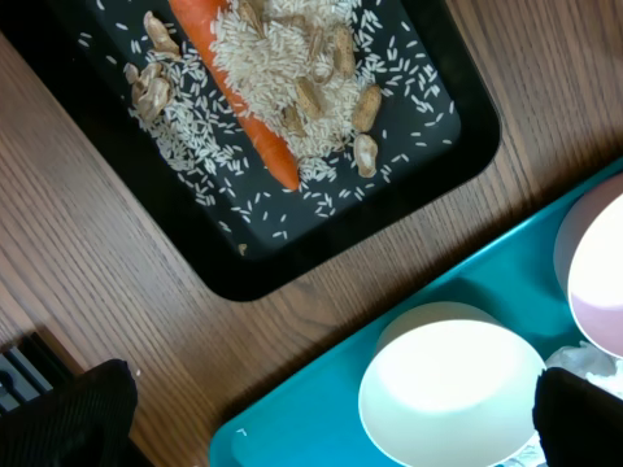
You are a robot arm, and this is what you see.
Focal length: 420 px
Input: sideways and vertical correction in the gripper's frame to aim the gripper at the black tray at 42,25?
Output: Move 0.164 metres left and 0.075 metres up.
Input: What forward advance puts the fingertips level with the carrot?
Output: 0.169 metres or so.
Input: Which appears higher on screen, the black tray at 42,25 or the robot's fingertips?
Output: In the camera image, the black tray at 42,25 appears higher than the robot's fingertips.
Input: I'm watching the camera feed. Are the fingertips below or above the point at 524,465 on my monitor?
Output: In the image, the fingertips are above the point at 524,465.
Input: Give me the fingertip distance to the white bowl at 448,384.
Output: The gap is 0.241 metres.
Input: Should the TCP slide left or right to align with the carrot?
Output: I'm going with left.
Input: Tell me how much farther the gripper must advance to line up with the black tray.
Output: About 0.189 metres along the axis.
